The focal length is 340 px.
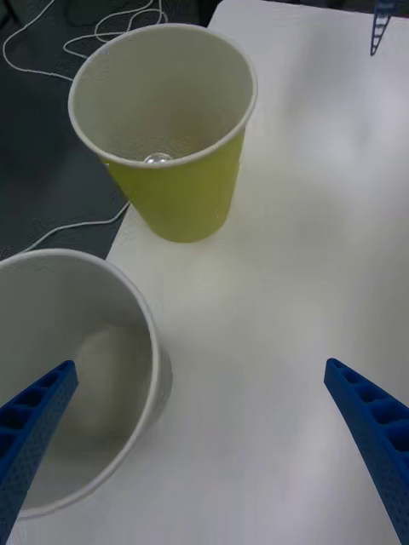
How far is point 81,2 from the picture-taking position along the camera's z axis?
2.082m

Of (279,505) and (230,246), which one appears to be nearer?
(279,505)

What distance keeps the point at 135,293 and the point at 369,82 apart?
0.678 metres

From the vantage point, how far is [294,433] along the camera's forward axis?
448 mm

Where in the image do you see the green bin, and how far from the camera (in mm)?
(182,196), 391 mm

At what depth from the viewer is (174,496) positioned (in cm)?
42.8

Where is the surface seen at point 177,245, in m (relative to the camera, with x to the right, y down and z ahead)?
(-0.042, -0.048, 0.557)

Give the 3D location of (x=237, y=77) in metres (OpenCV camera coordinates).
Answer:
(0.040, -0.230, 0.387)

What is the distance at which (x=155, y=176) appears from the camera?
13.46 inches

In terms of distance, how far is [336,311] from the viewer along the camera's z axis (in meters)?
0.506

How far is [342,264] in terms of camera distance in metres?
0.531

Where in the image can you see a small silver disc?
[158, 159]

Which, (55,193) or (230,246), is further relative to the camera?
(55,193)

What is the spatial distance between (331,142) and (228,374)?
0.455 m

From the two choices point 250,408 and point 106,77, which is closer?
point 106,77

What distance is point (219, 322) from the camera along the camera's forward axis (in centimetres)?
50.8

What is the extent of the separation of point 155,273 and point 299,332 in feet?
0.790

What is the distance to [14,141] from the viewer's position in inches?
65.48

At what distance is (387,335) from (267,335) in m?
0.175
